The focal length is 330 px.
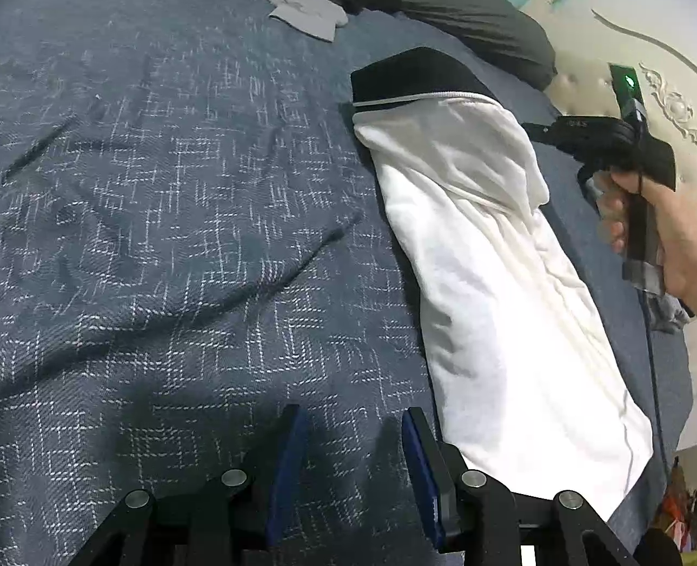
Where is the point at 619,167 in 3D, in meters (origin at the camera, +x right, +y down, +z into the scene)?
(0.200, -0.095, 0.177)

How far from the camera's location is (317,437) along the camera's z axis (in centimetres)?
13.6

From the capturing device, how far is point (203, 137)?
0.609 ft

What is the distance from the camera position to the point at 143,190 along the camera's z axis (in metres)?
0.150

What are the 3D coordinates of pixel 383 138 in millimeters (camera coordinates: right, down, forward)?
(25, -108, 230)

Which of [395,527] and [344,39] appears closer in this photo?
[395,527]

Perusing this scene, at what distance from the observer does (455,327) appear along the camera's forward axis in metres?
0.176

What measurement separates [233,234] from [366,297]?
0.080 metres

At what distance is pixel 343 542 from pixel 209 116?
0.862ft

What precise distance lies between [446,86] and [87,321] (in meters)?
0.246

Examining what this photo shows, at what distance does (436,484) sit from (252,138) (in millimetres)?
218

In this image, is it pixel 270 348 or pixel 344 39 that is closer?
pixel 270 348

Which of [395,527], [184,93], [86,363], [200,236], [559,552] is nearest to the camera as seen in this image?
[559,552]

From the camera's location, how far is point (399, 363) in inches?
6.89

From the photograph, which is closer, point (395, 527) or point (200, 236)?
point (395, 527)

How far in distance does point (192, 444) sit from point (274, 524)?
0.069 meters

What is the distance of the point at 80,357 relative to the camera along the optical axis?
102 millimetres

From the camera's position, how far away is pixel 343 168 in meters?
0.231

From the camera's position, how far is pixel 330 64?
327 millimetres

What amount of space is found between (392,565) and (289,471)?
96 millimetres

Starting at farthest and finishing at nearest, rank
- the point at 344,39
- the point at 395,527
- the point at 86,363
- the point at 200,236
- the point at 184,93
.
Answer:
1. the point at 344,39
2. the point at 184,93
3. the point at 200,236
4. the point at 395,527
5. the point at 86,363

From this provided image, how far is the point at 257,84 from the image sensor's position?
9.51 inches

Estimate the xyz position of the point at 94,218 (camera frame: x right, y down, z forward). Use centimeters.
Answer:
(-12.6, -3.7, 12.9)
